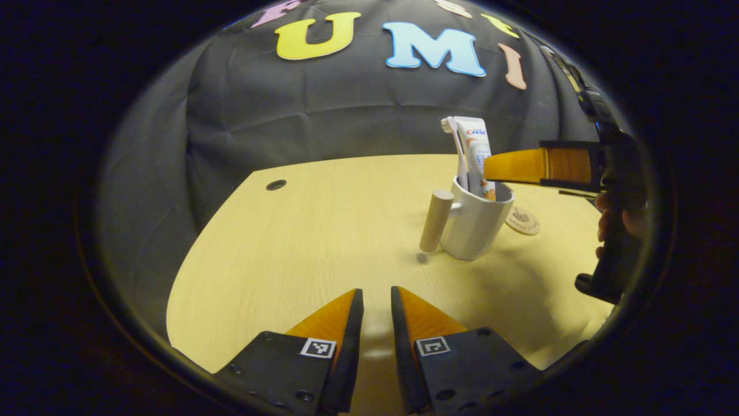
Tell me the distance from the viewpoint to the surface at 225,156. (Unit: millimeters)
Approximately 573 mm
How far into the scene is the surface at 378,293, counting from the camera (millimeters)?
Approximately 213 mm
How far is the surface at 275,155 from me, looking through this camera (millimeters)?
Approximately 613 mm
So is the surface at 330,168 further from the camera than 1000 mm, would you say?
No
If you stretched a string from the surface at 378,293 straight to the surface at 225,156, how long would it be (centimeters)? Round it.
Approximately 82 cm
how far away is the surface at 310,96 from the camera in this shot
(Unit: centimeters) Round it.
Approximately 51 cm
